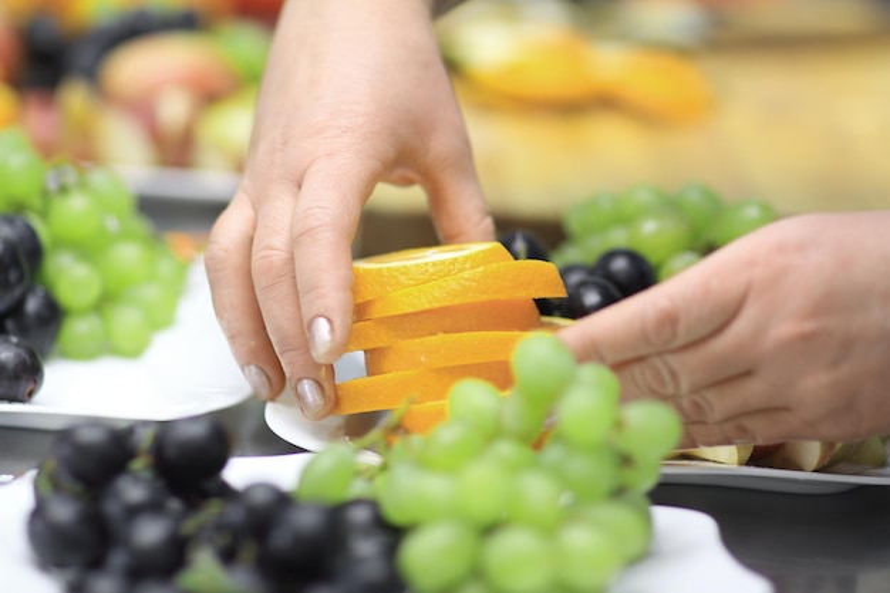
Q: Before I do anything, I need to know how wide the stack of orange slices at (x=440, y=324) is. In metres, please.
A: 0.084
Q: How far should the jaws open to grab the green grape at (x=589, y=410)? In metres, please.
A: 0.016
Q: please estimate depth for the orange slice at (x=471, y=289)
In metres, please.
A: 0.653
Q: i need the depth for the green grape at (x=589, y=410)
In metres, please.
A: 0.522
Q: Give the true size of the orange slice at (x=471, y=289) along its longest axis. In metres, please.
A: 0.069
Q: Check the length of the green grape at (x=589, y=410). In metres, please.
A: 0.023
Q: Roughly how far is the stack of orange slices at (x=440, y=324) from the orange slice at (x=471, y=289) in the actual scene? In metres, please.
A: 0.017
